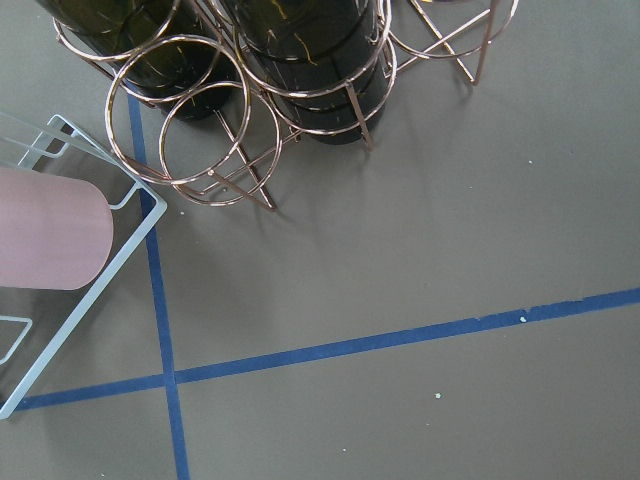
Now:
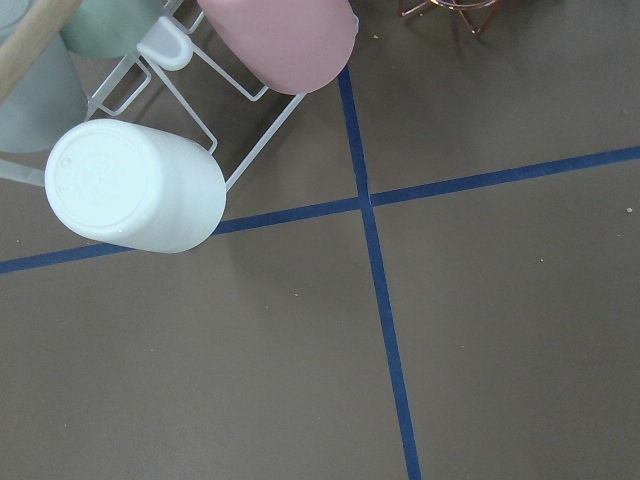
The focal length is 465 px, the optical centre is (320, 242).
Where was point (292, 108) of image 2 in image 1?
[102, 286]
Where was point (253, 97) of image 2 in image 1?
hidden
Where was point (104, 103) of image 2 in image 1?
out of view
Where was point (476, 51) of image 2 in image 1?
[276, 224]
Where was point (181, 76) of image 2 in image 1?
hidden
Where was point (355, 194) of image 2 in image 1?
[160, 371]
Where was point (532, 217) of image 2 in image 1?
[334, 400]
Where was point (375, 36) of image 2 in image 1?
[182, 212]
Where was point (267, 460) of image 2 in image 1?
out of view
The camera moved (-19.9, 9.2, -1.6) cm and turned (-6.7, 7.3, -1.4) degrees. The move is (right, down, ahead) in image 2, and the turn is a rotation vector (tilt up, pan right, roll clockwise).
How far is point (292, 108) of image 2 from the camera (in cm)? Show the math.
Same point in image 1: (102, 286)
Lens distortion: small
With the camera's turn undone = (102, 286) rotated by (6.7, -7.3, 1.4) degrees = (25, 226)
Shift in x = 25 - 292 = -267 px
Pixels from centre = 25 - 320 = -295 px
Depth = (focal length * move right - pixels from centre * move ahead) / shift = (465 * (-19.9) - (-295) * (-1.6)) / (-267) = (-9253.5 - 472) / (-267) = -9725.5 / (-267) = 36.4 cm
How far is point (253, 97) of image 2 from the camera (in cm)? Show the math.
Same point in image 1: hidden, so can't triangulate
Estimated depth ≈ 37.1 cm
